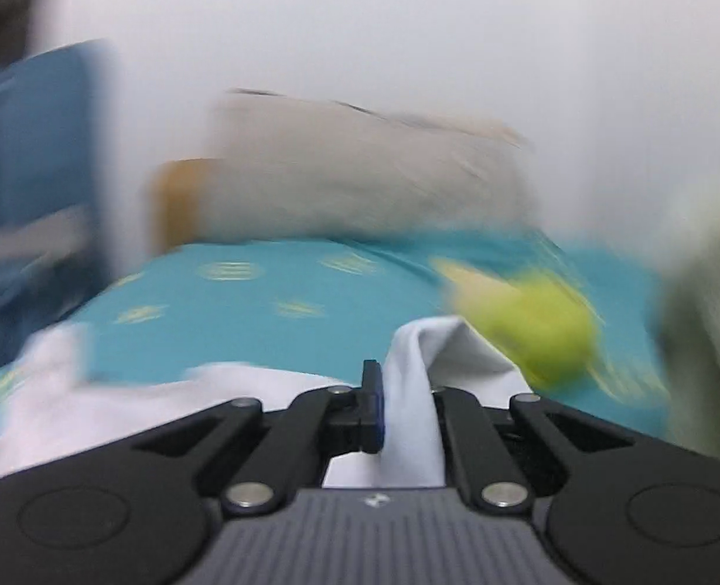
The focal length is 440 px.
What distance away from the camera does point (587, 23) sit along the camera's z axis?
91.5 cm

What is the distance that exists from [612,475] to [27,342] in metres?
0.907

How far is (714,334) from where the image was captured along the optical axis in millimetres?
137

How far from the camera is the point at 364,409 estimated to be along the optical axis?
0.330 ft

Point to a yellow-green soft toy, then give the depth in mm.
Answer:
[542,336], 368 mm

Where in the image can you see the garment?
[429, 354]

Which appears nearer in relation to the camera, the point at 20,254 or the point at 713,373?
the point at 713,373

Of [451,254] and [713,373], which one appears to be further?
[451,254]

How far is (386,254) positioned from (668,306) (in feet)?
1.906

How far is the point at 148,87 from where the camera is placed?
2.999ft

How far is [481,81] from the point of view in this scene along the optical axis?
963 millimetres

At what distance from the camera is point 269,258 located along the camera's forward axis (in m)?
0.731

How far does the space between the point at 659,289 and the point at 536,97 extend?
3.249 feet

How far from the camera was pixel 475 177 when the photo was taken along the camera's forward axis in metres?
0.820

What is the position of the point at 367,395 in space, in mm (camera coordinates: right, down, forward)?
(2, 26, 107)

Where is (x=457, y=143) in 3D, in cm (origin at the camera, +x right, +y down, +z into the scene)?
(20.1, -30.9, 85.2)

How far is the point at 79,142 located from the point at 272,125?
54.4 centimetres

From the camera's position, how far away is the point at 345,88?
3.114ft

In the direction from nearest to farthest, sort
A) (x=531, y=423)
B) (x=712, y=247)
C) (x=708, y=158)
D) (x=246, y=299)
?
(x=531, y=423), (x=712, y=247), (x=246, y=299), (x=708, y=158)
